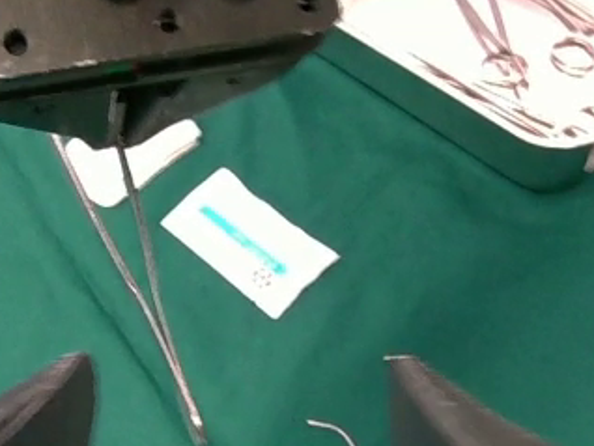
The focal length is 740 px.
Prompt: Pick the nearer of pixel (432, 428) and pixel (525, 45).
Response: pixel (432, 428)

Prompt: distance from pixel (142, 310) to pixel (525, 45) in cm?
Response: approximately 27.0 cm

Prompt: Pixel (436, 112) — depth in cm?
Response: approximately 40.0 cm

Prompt: How far away from the viewer does pixel (6, 418) sit in cm?
Response: approximately 10.2 cm

